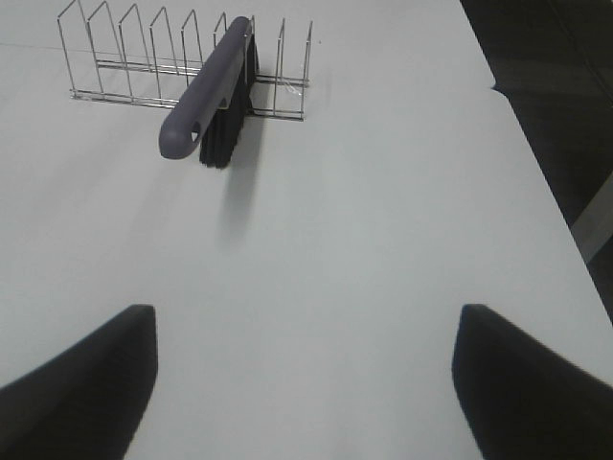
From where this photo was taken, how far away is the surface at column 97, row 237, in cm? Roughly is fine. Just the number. 46
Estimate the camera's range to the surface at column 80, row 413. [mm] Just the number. 82
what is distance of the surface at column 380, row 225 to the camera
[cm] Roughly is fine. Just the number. 51
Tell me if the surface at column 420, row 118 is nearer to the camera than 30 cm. No
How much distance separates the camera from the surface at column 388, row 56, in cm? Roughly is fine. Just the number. 74
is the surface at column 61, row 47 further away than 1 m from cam No
